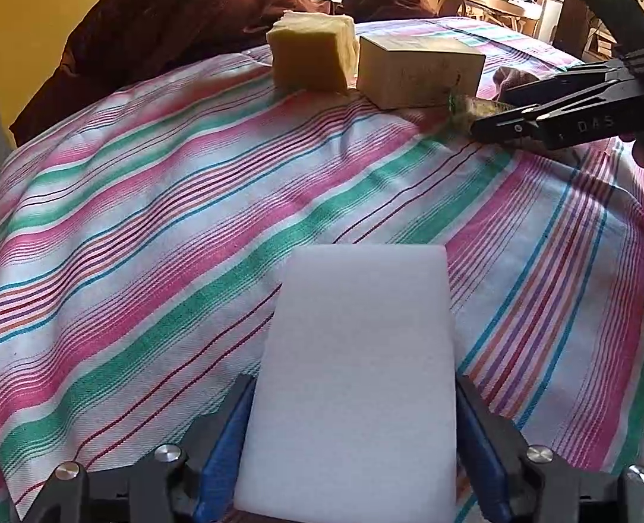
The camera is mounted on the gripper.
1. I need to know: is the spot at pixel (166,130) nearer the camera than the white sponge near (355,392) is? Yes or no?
no
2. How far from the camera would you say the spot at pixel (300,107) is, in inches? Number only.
10.7
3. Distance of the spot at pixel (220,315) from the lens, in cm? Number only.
14.5
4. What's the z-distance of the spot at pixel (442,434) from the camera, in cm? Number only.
8.4
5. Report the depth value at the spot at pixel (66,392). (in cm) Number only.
11.5
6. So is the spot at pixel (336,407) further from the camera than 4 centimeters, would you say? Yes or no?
yes
